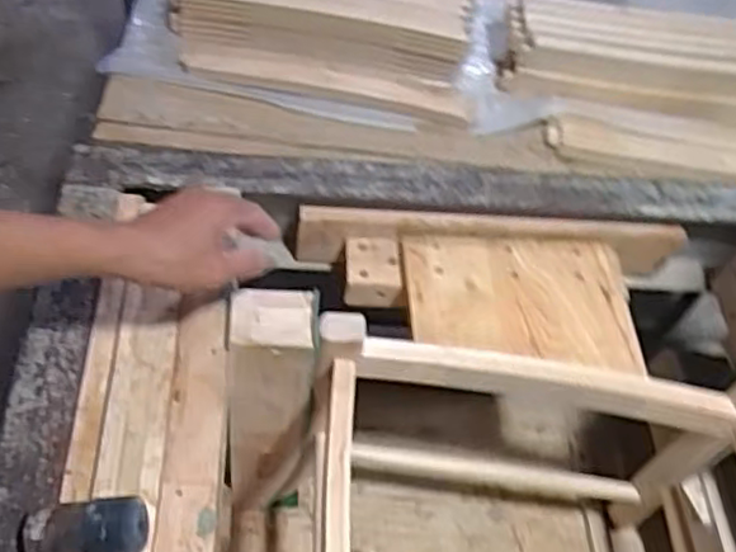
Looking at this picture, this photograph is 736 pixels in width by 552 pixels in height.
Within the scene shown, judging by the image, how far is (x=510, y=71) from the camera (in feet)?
3.463

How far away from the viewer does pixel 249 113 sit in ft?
3.271

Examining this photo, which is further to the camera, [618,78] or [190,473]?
[618,78]

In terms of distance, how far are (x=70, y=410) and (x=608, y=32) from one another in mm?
808

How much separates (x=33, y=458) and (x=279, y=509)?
50.2 cm

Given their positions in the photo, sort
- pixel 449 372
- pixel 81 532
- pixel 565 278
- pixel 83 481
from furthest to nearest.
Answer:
pixel 565 278
pixel 449 372
pixel 83 481
pixel 81 532

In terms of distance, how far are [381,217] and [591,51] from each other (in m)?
0.384

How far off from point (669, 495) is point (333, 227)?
537 mm

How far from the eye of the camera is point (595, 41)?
3.412ft

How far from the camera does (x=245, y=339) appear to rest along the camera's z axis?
0.714 metres

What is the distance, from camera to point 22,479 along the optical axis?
2.088ft

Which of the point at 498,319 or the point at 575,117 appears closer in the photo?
the point at 498,319

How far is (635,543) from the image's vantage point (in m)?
1.126

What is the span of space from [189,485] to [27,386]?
176 millimetres

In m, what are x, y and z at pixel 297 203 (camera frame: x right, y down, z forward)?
(-0.081, -0.082, 0.881)

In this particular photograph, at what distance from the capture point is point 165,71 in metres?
1.005

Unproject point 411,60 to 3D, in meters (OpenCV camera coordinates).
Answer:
(0.056, -0.289, 1.049)

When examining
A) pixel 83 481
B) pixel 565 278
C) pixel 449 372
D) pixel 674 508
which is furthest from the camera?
pixel 674 508

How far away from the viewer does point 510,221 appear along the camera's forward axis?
0.901m

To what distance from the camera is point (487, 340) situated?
0.837 meters

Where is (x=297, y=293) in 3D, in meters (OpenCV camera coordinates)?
(-0.070, 0.017, 0.755)

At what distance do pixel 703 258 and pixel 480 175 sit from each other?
31.5cm
